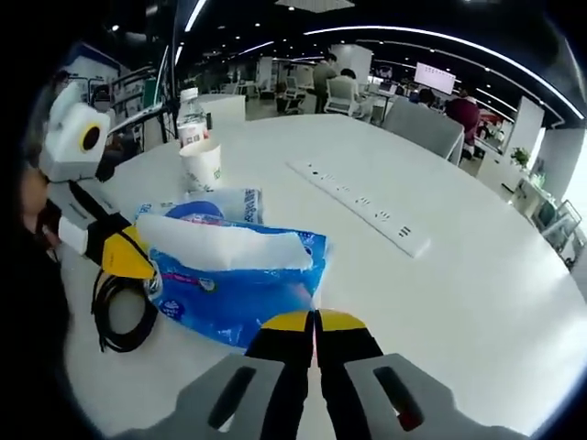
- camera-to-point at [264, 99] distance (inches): 186.3
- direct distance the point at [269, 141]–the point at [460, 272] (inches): 21.1
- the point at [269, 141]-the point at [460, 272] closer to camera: point at [460, 272]
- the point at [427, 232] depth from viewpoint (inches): 11.0
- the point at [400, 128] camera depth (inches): 33.2
